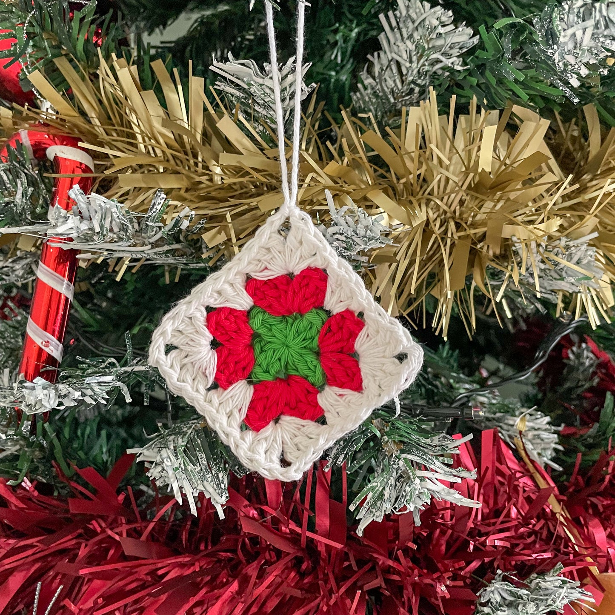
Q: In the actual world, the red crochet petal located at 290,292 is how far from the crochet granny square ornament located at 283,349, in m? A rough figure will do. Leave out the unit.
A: 0.02
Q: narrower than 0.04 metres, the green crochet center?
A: Yes
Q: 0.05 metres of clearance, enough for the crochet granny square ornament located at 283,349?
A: No
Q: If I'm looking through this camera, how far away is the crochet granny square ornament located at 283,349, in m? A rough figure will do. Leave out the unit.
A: 0.21
